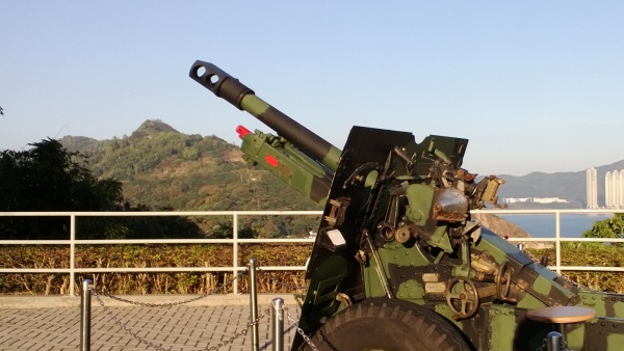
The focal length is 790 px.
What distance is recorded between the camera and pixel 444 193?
474 cm

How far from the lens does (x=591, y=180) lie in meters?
18.5

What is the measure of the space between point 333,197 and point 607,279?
781cm

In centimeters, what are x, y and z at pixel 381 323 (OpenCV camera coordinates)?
(38, 81, 426)

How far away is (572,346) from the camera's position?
425 centimetres

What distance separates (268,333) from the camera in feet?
30.8

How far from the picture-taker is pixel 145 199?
30505 millimetres

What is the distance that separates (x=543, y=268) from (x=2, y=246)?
10.6 metres

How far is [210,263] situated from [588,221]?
606 cm

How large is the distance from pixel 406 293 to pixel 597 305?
1.27 meters

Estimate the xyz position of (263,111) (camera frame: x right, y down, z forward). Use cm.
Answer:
(-38, -51, 638)

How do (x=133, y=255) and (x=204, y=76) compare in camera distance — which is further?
(x=133, y=255)

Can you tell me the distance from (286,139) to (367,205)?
1.44 metres

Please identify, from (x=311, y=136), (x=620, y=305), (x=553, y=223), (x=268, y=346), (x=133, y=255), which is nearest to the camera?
(x=620, y=305)

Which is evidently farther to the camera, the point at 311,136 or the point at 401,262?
the point at 311,136

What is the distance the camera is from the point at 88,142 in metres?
61.9

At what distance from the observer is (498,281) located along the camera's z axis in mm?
4698

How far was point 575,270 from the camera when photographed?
35.2ft

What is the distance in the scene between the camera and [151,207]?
2374 centimetres

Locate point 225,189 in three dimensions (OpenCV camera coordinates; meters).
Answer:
(-3.09, 0.52, 28.70)

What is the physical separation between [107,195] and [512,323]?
15.4 metres

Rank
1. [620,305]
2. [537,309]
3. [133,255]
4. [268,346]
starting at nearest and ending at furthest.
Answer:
[537,309] → [620,305] → [268,346] → [133,255]

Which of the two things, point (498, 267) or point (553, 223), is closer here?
point (498, 267)
